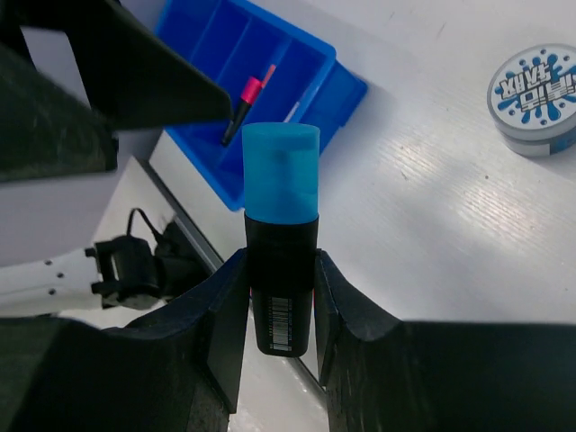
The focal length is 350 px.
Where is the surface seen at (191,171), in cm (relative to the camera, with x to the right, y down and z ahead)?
(-17.2, -6.9, 58.0)

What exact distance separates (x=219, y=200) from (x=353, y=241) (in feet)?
0.76

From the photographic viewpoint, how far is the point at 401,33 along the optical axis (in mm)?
384

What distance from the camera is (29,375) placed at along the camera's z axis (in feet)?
0.10

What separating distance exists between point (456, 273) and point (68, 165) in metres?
0.32

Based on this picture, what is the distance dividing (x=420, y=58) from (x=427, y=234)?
7.27 inches

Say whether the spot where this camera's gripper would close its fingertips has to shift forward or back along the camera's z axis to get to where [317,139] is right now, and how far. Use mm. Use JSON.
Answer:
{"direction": "back", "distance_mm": 36}

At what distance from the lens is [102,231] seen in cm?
72.4

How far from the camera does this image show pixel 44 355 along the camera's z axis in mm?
32

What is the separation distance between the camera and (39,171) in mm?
87

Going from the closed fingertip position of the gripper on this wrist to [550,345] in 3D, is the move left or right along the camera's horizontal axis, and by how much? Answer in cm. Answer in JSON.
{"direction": "right", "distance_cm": 2.9}

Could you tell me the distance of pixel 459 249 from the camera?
12.84 inches

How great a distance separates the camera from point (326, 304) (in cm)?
9.0

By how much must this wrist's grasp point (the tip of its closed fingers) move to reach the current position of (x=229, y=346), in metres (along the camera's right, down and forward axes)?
(-0.012, 0.016, -0.056)

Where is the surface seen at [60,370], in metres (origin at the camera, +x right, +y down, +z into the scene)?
(-0.022, 0.015, 0.033)

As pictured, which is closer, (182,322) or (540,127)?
(182,322)

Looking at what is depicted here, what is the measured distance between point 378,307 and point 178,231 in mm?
518

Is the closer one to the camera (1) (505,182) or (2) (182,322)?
(2) (182,322)

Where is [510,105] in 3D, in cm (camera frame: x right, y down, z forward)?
(15.5, -7.8, 25.3)

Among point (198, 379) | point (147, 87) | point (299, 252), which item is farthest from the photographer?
point (147, 87)

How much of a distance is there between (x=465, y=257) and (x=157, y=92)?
0.29 m

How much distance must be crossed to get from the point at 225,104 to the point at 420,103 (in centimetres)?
26.4

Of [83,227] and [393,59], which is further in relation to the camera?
[83,227]

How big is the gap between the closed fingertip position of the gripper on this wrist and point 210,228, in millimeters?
409

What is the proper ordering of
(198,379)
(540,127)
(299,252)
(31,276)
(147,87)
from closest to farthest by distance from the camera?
1. (198,379)
2. (299,252)
3. (147,87)
4. (540,127)
5. (31,276)

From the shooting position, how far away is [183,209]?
1.969 ft

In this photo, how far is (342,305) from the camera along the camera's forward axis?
8.7cm
